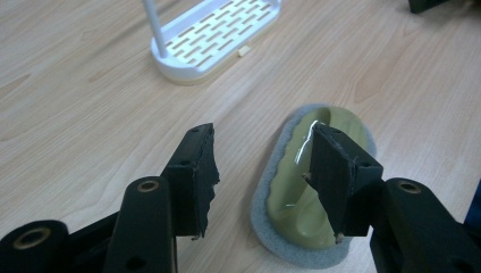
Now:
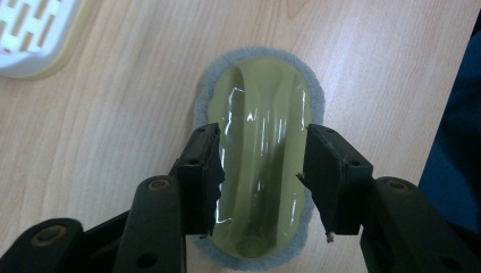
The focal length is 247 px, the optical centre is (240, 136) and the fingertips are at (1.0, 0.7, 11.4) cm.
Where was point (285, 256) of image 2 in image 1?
[326, 260]
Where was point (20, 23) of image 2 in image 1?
[191, 53]
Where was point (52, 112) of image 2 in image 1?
[180, 105]
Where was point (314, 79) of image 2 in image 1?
[371, 137]
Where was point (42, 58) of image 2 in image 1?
[196, 71]
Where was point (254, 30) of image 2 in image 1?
[330, 101]
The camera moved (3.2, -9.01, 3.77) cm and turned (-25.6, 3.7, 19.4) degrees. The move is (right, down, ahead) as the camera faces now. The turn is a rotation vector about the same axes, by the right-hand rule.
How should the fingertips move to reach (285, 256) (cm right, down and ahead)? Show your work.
Match in image 1: (326, 260)
Lens distortion: small
Without the rotation = (326, 260) rotated by (25.6, -3.7, -19.4) degrees = (317, 113)
Parallax in y = 113 − 256 = -143 px
Pixels from centre = 113 − 136 = -23 px
Depth = (focal length × move down − pixels from centre × move ahead) / parallax = (247 × (-9.01) − (-23) × 3.77) / (-143) = (-2225.47 − (-86.71)) / (-143) = -2138.76 / (-143) = 15.0 cm
Right of the camera = (x − centre x) × depth / focal length = (285 − 240) × 15.0 / 247 = 2.7 cm
Down from the camera = (y − centre y) × depth / focal length = (256 − 136) × 15.0 / 247 = 7.3 cm
From the fingertips = (right, down, depth) − fingertips = (2.7, 7.3, 15.0) − (1.0, 0.7, 11.4) = (1.7, 6.6, 3.6) cm
Would closing now pinch that exact spot? no
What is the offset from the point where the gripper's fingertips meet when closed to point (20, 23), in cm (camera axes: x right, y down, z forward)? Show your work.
Match in image 1: (191, 53)
Lens distortion: small
Without the rotation = (191, 53) rotated by (25.6, -3.7, -19.4) degrees = (101, -70)
Parallax in y = -70 − 23 = -93 px
Pixels from centre = -70 − 136 = -206 px
Depth = (focal length × move down − pixels from centre × move ahead) / parallax = (247 × (-9.01) − (-206) × 3.77) / (-93) = (-2225.47 − (-776.62)) / (-93) = -1448.85 / (-93) = 15.6 cm
Right of the camera = (x − centre x) × depth / focal length = (20 − 240) × 15.6 / 247 = -13.9 cm
Down from the camera = (y − centre y) × depth / focal length = (23 − 136) × 15.6 / 247 = -7.1 cm
From the fingertips = (right, down, depth) − fingertips = (-13.9, -7.1, 15.6) − (1.0, 0.7, 11.4) = (-14.9, -7.8, 4.2) cm
Would closing now pinch that exact spot? no
